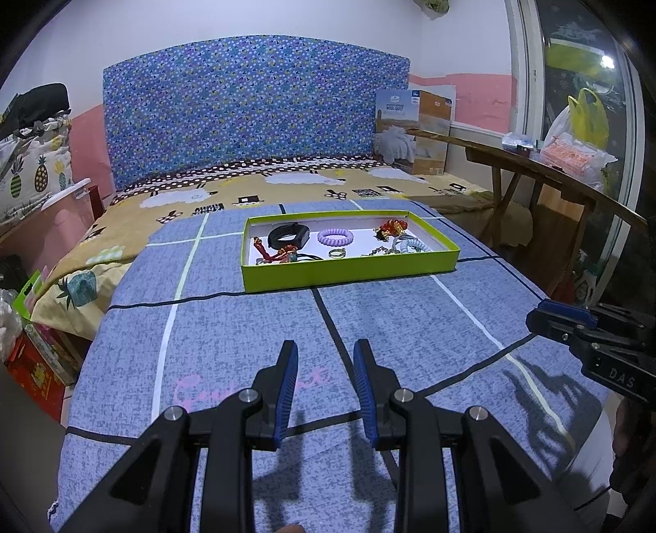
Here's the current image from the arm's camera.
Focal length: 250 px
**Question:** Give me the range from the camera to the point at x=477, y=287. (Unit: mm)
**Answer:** 291 millimetres

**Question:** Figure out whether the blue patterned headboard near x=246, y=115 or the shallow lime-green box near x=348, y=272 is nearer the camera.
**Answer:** the shallow lime-green box

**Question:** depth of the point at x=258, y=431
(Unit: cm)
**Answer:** 6.4 centimetres

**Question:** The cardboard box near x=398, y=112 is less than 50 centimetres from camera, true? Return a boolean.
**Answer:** false

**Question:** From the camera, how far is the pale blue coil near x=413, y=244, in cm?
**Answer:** 35.8 centimetres

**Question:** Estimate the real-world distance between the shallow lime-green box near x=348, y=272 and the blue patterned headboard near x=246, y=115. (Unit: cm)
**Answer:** 136.1 centimetres

